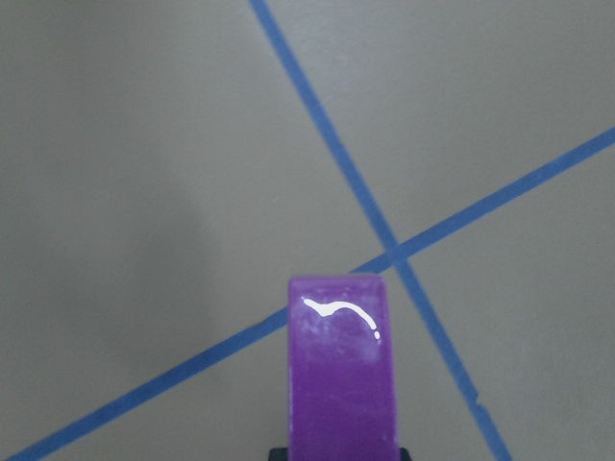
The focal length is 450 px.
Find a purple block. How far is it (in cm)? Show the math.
Position in the image: (340, 357)
Endpoints: (289, 368), (392, 367)
Span in the image = √((392 − 289)² + (368 − 367)²) = 103 px
True span ≈ 3.1 cm
Depth = focal length × true span / span in the image = 450 × 3.1 / 103 = 13.5 cm
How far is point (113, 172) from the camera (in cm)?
28.4
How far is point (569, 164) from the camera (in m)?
0.294
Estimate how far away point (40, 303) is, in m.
0.274
